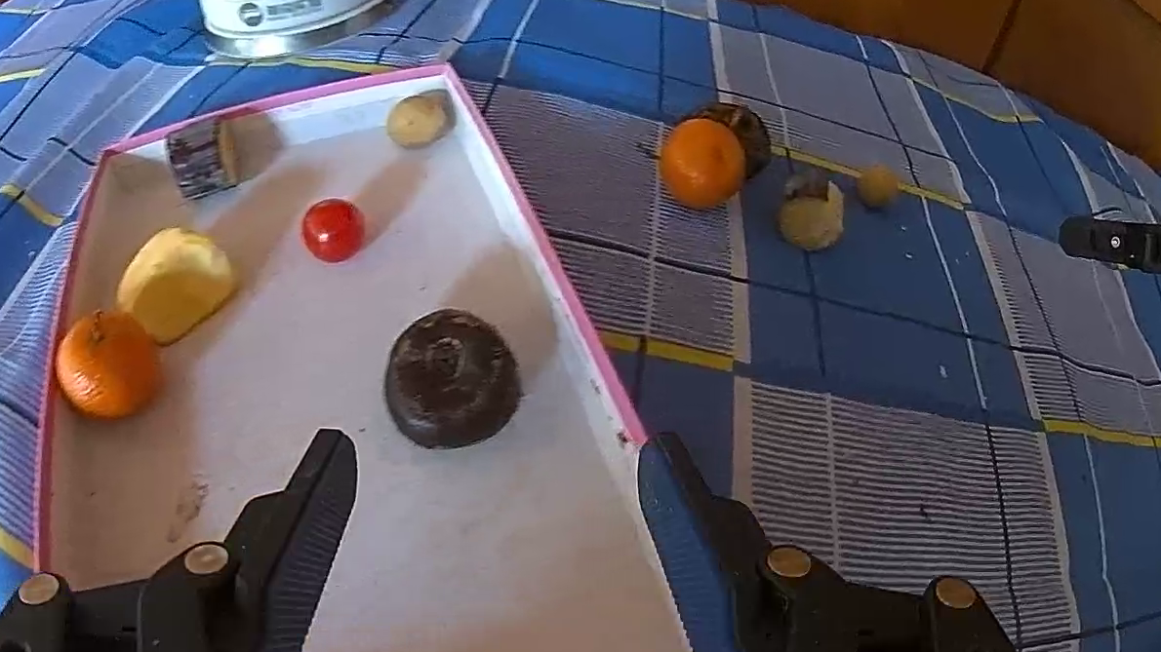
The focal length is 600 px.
**If I poke the purple-skinned chunk on its right side, will it slide toward the centre of the photo?**
no

**In a right-to-left scan of the image, is the purple-skinned chunk met after or before the midpoint?**
after

**Sorting objects by depth in ascending order, with depth measured from the camera, which comes last, the small tan fruit at (420, 119) or the dark round fruit at (454, 377)?**
the small tan fruit

**If the robot turns its camera a little to the left, does the small red fruit at (335, 229) move toward the middle of the view?**
yes

